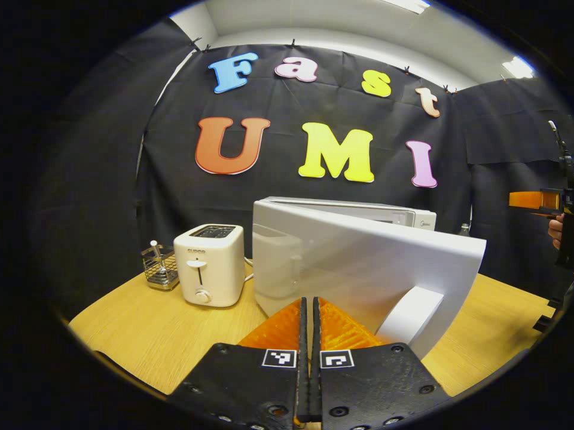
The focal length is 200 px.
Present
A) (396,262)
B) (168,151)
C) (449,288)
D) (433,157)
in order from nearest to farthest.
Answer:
(449,288), (396,262), (168,151), (433,157)

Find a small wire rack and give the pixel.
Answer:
(159, 269)

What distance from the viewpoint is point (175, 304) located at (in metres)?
0.31

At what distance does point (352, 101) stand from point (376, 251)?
37.96 inches

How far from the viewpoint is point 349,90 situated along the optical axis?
0.75 m

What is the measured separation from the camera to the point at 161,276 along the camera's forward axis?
0.36 m

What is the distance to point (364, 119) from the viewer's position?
76.4cm

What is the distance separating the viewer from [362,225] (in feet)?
0.43

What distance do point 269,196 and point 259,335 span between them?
26.65 inches

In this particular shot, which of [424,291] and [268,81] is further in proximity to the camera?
[268,81]

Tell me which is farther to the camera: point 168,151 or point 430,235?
point 168,151

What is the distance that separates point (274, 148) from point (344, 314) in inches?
29.40

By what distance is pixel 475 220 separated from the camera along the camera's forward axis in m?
0.71

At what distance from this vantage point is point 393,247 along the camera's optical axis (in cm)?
10.9

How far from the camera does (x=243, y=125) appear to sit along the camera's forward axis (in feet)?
2.35

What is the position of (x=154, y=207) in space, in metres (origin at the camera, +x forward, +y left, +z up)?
(0.680, 0.576, 0.038)

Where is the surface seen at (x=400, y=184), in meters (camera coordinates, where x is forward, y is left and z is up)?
(0.754, -0.513, 0.162)

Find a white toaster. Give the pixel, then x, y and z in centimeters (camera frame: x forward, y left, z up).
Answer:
[210, 263], at (31.0, 13.7, -9.5)

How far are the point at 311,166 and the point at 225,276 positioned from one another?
0.59m
